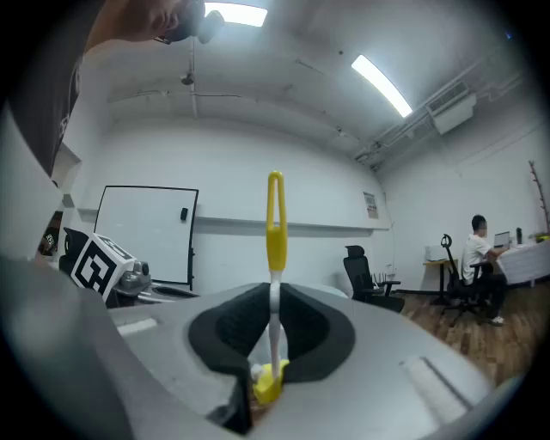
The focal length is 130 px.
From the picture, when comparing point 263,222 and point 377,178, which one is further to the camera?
point 377,178

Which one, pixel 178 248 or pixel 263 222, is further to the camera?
pixel 263 222

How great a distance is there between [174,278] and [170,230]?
1.436 feet

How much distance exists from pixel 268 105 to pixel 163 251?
87.36 inches

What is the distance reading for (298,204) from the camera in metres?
1.749

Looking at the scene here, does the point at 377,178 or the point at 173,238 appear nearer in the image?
the point at 173,238

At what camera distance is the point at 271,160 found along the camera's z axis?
1.794 metres

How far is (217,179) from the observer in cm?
145.1

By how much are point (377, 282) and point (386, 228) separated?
1.225 meters

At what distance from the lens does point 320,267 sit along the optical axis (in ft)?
5.911

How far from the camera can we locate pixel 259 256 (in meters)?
1.557

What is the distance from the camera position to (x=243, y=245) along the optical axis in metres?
1.527

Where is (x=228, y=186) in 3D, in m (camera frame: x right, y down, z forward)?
(-0.564, -0.365, 1.471)

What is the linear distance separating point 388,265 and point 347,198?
178.4cm

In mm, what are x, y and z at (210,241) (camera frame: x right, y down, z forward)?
(-761, 274, 1403)

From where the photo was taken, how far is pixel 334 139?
2.059 m

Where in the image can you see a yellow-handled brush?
[276, 224]

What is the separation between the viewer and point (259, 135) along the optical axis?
1.843 meters
